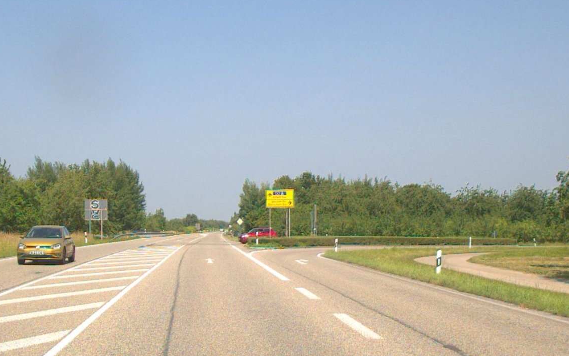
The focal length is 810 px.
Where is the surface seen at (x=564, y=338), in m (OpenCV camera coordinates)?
(3.88, 2.13, 11.53)

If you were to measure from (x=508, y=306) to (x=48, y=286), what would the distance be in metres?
10.4

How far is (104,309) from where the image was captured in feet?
46.4

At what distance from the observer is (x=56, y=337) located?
10.6 meters

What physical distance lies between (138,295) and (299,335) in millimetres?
6794

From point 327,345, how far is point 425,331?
2.21 m

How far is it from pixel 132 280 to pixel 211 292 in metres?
4.31

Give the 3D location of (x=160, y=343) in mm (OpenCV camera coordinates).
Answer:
(-1593, 2023, 10294)

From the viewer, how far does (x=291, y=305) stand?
1547cm

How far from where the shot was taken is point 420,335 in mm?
11548

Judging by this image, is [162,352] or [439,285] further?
[439,285]

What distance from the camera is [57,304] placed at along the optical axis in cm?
1483

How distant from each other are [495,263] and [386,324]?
3049 cm

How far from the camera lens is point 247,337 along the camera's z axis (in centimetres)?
1103

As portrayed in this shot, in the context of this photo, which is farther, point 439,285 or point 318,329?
point 439,285

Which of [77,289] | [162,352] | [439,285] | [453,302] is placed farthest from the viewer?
[439,285]

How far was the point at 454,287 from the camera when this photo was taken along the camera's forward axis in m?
20.9

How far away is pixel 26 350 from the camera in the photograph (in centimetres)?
942

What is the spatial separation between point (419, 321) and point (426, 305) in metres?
2.96

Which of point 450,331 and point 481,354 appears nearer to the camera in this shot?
point 481,354

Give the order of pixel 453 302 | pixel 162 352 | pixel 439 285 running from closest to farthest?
pixel 162 352
pixel 453 302
pixel 439 285

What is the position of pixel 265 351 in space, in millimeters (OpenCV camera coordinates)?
(-230, 1997, 9744)

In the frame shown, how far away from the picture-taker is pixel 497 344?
1073 centimetres
